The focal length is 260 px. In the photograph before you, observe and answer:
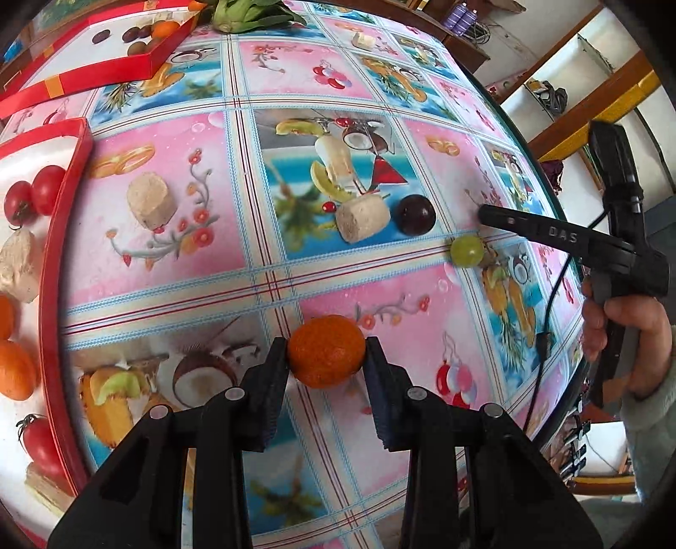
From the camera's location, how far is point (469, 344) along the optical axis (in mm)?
166

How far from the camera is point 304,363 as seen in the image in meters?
0.101

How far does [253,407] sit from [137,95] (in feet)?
0.829

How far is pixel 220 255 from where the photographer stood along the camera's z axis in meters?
0.132

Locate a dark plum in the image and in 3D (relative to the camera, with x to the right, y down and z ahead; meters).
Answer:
(416,214), at (0.059, -0.040, 0.156)

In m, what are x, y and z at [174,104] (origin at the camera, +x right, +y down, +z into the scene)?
(-0.120, -0.138, 0.147)

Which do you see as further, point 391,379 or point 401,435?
point 391,379

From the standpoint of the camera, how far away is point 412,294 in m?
0.162

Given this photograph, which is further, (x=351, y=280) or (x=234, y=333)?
(x=351, y=280)

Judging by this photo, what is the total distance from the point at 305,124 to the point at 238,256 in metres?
0.118

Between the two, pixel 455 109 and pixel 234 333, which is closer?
pixel 234 333

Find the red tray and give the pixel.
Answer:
(62, 229)

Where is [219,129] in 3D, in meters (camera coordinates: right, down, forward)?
(-0.075, -0.105, 0.152)

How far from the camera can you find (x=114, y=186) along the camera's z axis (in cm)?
11.9

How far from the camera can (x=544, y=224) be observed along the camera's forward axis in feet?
0.397

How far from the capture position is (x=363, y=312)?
5.81 inches

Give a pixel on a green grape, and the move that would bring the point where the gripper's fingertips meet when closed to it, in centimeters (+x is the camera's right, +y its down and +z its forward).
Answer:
(466,251), offset (10.4, -5.4, 4.0)

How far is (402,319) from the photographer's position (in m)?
0.155

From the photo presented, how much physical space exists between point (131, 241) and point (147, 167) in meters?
0.053

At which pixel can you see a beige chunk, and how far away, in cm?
[363, 218], 13.9 cm

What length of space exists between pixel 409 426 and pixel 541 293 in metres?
0.275
